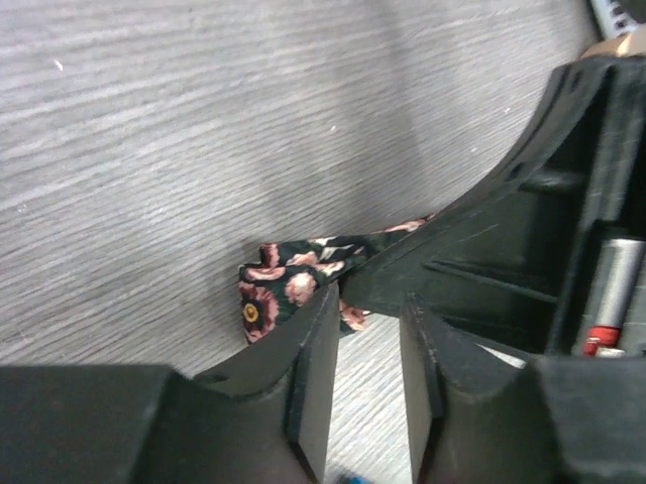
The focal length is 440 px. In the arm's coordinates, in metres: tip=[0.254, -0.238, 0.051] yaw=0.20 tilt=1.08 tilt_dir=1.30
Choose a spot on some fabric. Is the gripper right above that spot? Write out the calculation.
Fabric: pixel (301, 264)
Spot straight below the gripper: (302, 289)
Offset right in the picture ≈ -0.007 m
Offset up in the picture ≈ 0.011 m
Picture right, in the arm's axes = (cos(yaw), sin(yaw)) = (cos(0.20), sin(0.20)) = (0.980, 0.199)
Picture up, in the arm's axes = (-sin(yaw), cos(yaw)) = (-0.199, 0.980)
Move = offset right * picture right + offset up * picture up = -0.007 * (0.980, 0.199) + 0.011 * (-0.199, 0.980) = (-0.009, 0.009) m
Target = tip + move = (0.254, -0.238) + (-0.009, 0.009) = (0.245, -0.229) m
Distance to move = sqrt((-0.009)^2 + 0.009^2) = 0.013 m
Lined up (within 0.02 m)? 0.013 < 0.02, so yes
